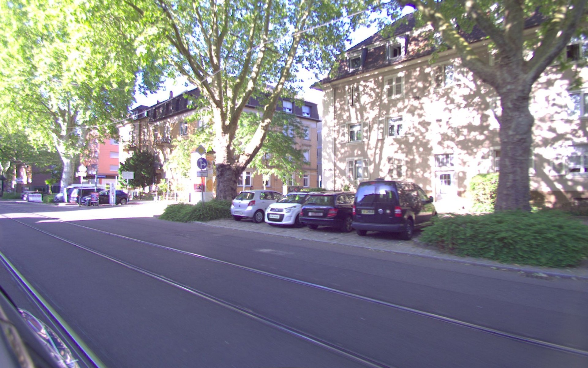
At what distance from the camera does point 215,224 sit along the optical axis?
13.9 meters

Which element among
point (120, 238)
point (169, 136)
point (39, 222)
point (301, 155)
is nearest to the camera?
point (120, 238)

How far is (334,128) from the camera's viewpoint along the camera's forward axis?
25720 millimetres

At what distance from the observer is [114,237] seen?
10.2 meters

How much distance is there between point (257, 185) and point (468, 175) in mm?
25965

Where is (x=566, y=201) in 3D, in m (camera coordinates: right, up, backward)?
(12.39, -0.80, -13.66)

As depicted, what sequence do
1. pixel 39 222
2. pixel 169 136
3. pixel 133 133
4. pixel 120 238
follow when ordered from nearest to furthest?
pixel 120 238 → pixel 39 222 → pixel 169 136 → pixel 133 133

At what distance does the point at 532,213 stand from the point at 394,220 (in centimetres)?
337

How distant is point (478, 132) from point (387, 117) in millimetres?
6065

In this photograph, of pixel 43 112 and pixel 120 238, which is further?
pixel 43 112

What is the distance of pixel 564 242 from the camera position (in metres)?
6.27

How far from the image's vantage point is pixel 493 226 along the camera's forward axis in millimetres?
7272

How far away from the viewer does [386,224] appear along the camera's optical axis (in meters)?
9.00

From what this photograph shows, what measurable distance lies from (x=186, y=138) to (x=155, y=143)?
29.8ft

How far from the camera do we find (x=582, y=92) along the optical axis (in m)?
16.0

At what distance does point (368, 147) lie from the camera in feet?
77.6

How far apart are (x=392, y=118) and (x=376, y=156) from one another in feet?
9.45

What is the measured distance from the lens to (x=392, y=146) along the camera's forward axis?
882 inches

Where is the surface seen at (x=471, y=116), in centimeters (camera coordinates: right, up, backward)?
(1137, 405, -1913)

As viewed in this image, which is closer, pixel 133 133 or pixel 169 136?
pixel 169 136

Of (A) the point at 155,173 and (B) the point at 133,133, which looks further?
(B) the point at 133,133

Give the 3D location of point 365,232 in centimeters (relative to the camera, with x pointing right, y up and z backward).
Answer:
(252, -159, -1015)

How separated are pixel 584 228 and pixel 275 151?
23172 mm
